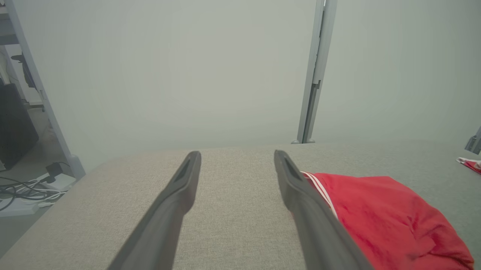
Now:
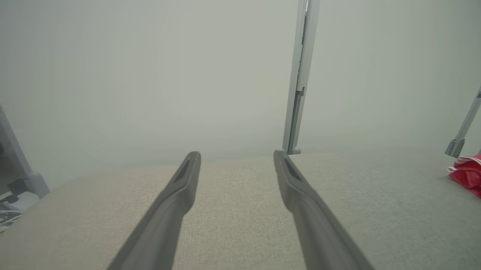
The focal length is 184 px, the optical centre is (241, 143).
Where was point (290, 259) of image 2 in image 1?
hidden
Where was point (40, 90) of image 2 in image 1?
[80, 81]
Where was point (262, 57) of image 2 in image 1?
[280, 51]
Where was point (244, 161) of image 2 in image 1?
[261, 146]
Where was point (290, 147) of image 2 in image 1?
[305, 135]
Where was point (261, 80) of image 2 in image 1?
[278, 73]
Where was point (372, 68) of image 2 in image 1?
[390, 61]
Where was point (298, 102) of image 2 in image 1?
[314, 94]
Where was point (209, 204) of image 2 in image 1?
[232, 179]
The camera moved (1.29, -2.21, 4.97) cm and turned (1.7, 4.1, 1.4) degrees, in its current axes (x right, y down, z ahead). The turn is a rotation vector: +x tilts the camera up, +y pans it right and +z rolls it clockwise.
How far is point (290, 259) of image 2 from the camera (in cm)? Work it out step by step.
In image 1: hidden, so can't triangulate
Depth ≈ 23.1 cm
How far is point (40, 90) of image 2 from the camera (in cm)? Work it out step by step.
In image 1: (80, 81)
Lens distortion: too large to triangulate
Depth ≈ 54.9 cm
